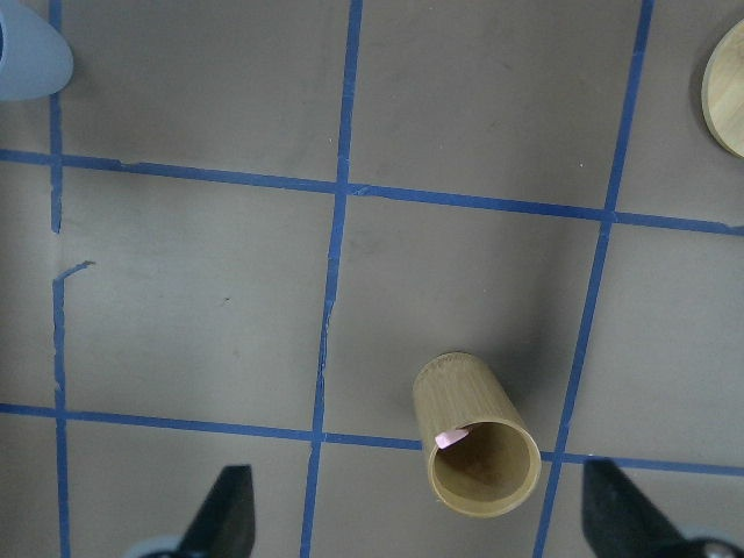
How far must the fingertips go to be at the bamboo holder seen at [484, 476]? (in millimeters) Reply in plain English. The bamboo holder seen at [484, 476] lies roughly 306mm from the fingertips.
